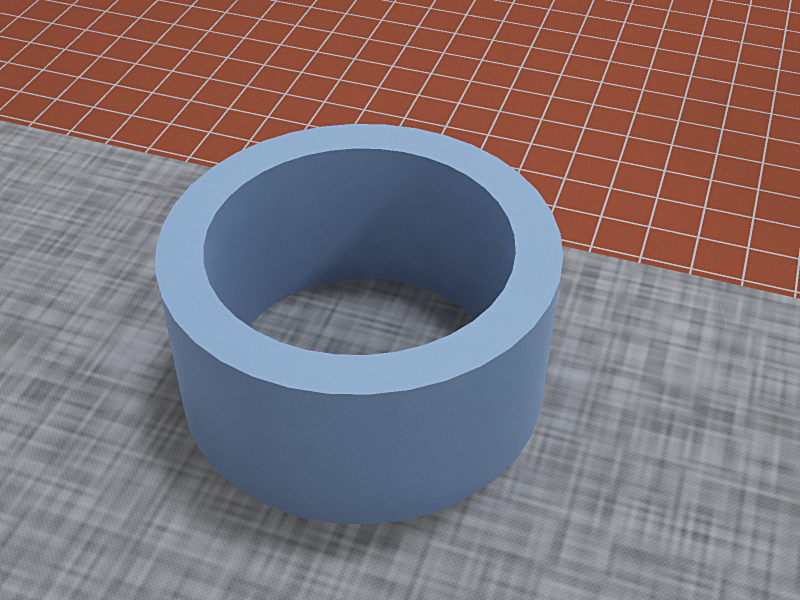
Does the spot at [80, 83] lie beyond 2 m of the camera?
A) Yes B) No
B) No
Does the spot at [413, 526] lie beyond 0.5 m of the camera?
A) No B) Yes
A) No
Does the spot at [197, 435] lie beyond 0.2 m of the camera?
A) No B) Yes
B) Yes
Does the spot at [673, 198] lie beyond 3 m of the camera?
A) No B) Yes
A) No
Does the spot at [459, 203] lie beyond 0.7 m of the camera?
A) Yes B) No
B) No
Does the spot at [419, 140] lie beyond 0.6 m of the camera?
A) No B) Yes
A) No
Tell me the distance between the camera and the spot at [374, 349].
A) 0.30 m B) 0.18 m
A) 0.30 m
